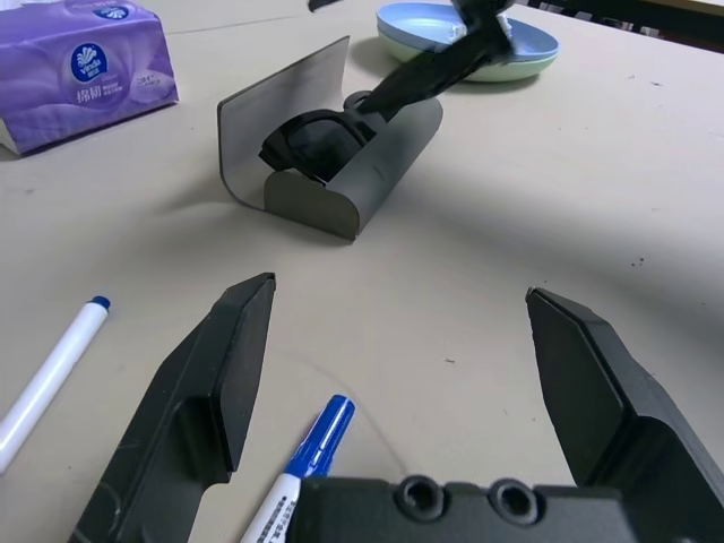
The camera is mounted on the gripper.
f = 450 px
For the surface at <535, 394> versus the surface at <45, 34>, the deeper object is the surface at <45, 34>.
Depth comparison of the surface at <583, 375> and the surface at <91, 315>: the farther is the surface at <91, 315>.
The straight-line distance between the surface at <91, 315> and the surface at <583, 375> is 17.8 centimetres.
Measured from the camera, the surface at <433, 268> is 22.5 centimetres away.
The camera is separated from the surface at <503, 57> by 22.7 centimetres.
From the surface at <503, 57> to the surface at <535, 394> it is 16.7 centimetres.
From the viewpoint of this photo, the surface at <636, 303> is 21.8 centimetres away.
